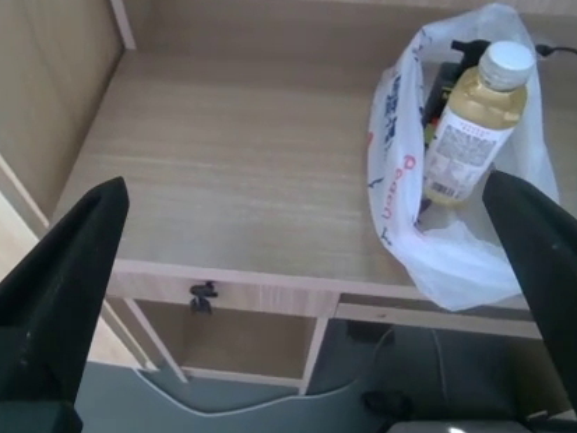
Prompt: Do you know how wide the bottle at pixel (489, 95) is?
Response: About 0.059 meters

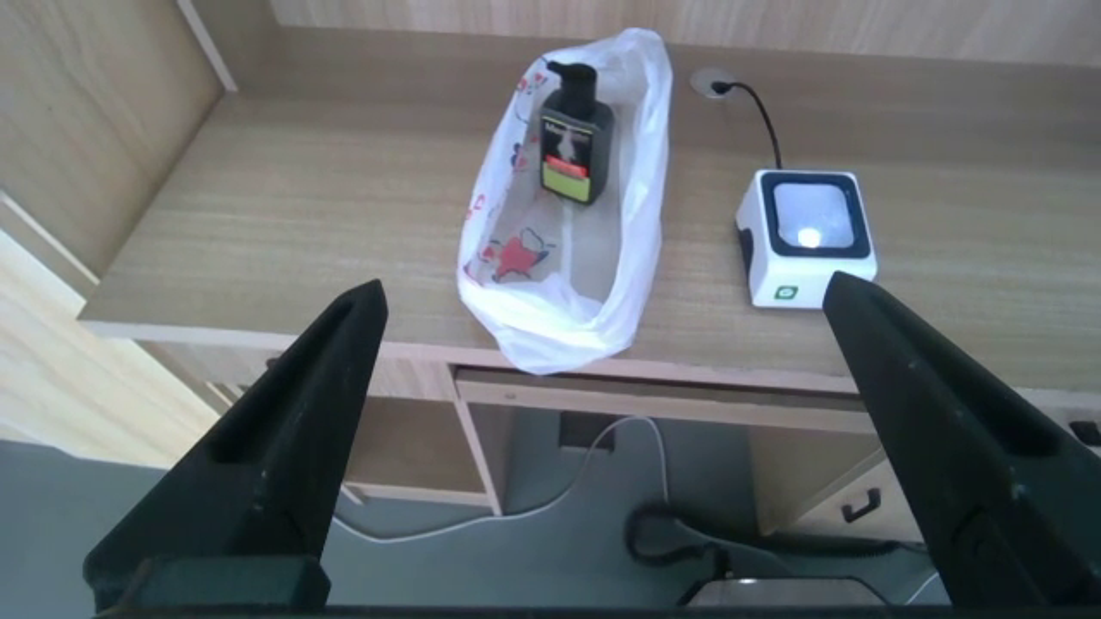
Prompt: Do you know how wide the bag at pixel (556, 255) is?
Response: About 0.151 meters

